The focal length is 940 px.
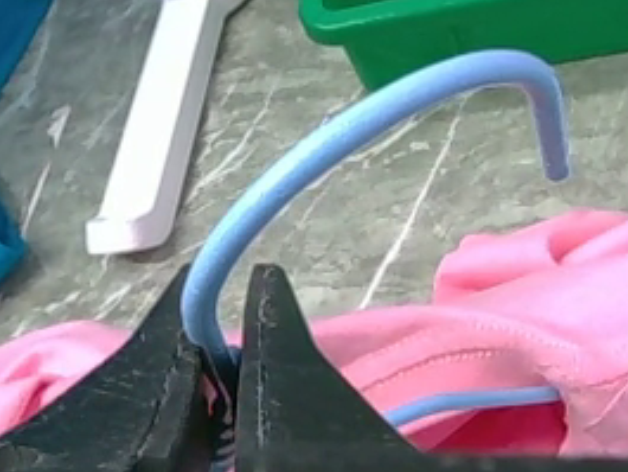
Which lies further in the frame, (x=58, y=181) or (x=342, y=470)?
(x=58, y=181)

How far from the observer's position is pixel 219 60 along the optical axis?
489 mm

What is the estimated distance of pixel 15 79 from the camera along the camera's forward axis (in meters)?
0.534

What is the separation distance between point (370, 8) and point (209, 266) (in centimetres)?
28.7

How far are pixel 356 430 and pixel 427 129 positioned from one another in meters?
0.348

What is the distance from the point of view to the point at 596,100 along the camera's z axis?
0.403 meters

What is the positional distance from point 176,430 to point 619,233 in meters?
0.265

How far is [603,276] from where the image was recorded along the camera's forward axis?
0.275 m

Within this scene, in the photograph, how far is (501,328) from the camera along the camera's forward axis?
0.253m

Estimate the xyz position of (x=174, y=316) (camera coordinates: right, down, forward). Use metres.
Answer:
(-0.018, 0.010, 0.118)

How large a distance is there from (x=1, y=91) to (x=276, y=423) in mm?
490

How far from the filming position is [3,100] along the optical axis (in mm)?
526

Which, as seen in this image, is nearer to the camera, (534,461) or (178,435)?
(534,461)

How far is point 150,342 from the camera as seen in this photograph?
0.107m

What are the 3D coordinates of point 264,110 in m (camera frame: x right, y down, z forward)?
(-0.025, -0.063, 0.460)

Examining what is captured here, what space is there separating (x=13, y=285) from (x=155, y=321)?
0.354 m

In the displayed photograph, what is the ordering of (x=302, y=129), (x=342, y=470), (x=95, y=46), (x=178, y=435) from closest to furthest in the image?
(x=342, y=470) → (x=178, y=435) → (x=302, y=129) → (x=95, y=46)

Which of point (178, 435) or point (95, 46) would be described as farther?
point (95, 46)

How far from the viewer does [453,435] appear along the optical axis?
26.4 cm

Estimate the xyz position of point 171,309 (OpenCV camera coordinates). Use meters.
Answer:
(-0.018, 0.009, 0.121)

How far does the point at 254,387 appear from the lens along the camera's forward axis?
0.311ft

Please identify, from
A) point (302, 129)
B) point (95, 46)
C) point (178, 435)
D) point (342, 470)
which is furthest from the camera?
point (95, 46)

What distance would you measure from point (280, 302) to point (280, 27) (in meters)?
0.382
